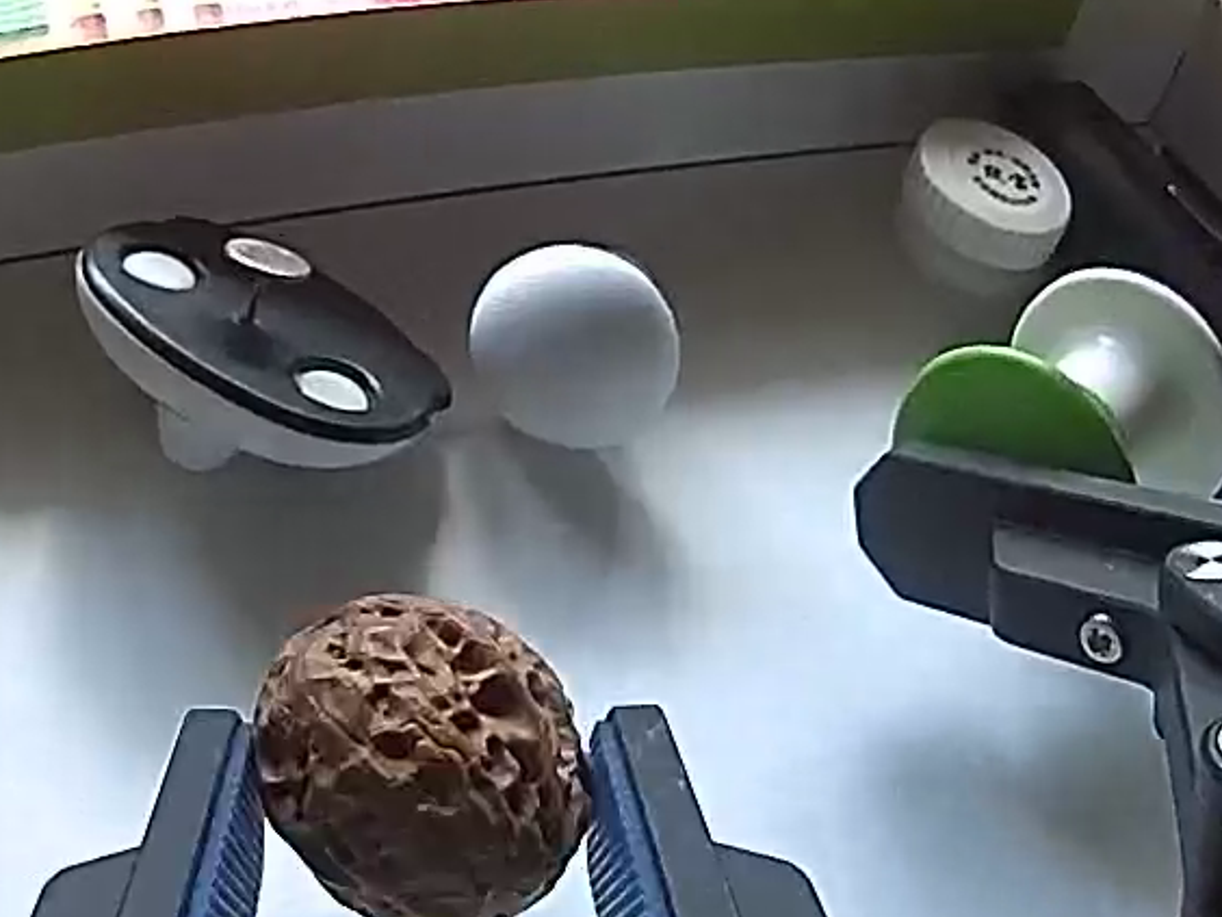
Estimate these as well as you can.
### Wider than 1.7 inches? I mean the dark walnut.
No

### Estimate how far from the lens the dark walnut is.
~4.2 inches

